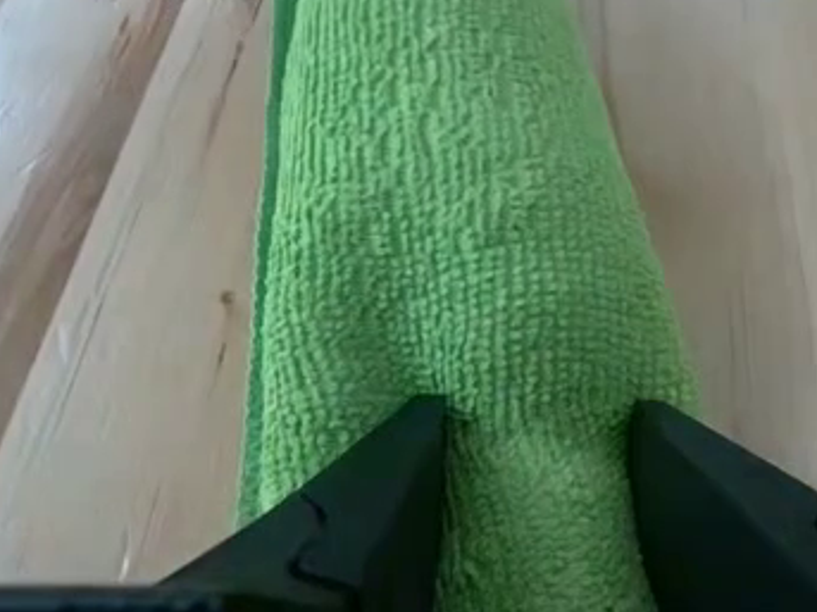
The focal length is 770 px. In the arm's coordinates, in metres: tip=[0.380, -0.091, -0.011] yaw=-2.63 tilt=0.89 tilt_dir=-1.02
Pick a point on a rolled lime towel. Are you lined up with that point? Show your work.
Rolled lime towel: at (463, 322)
Going straight down, the gripper lands at: (551, 438)
Offset right in the image ≈ -0.011 m
Offset up in the image ≈ 0.013 m
Image right, in the arm's axes = (cos(yaw), sin(yaw)) = (cos(-2.63), sin(-2.63)) = (-0.872, -0.490)
Image up, in the arm's axes = (-sin(yaw), cos(yaw)) = (0.490, -0.872)
Move = offset right * image right + offset up * image up = -0.011 * (-0.872, -0.490) + 0.013 * (0.490, -0.872) = (0.016, -0.006) m
Goal = tip + move = (0.380, -0.091) + (0.016, -0.006) = (0.396, -0.097) m
Length of the move = sqrt(0.016^2 + (-0.006)^2) = 0.017 m
Lined up (within 0.02 m)? 0.017 < 0.02, so yes
